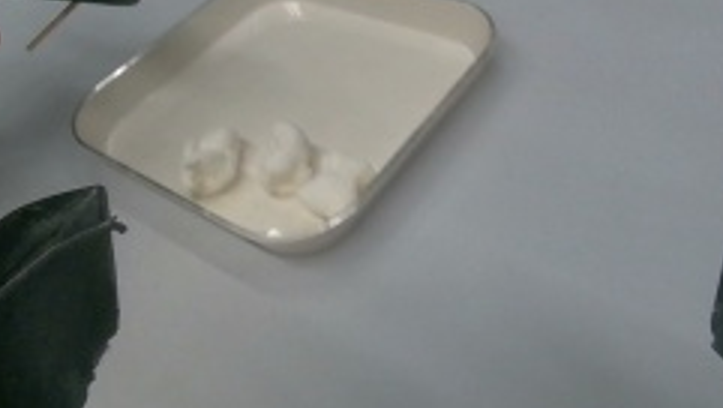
Find the distance between the spot at (55, 4) and the camera.
(A) 15.6 in
(B) 7.5 in

A

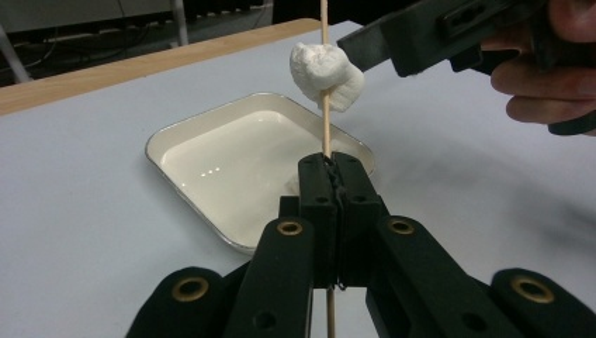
Find the distance between the spot at (156, 44) and the camera.
(A) 71.2 in
(B) 301.8 in
(C) 146.5 in

A

